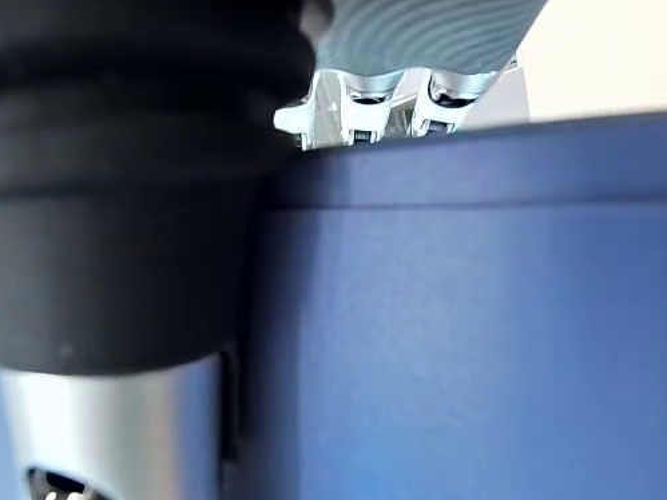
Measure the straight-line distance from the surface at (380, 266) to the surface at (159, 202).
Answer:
3.2 cm
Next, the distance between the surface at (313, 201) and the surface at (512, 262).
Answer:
3.3 cm
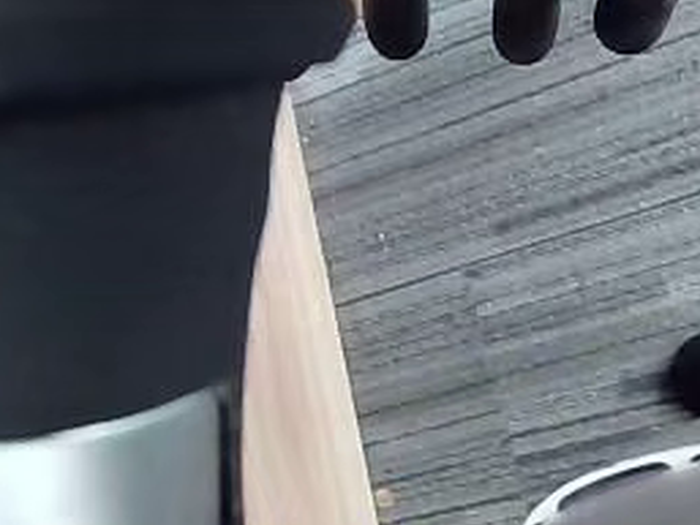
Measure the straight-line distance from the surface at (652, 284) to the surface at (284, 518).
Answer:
33.3 cm
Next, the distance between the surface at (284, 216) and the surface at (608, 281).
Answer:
27.7 cm
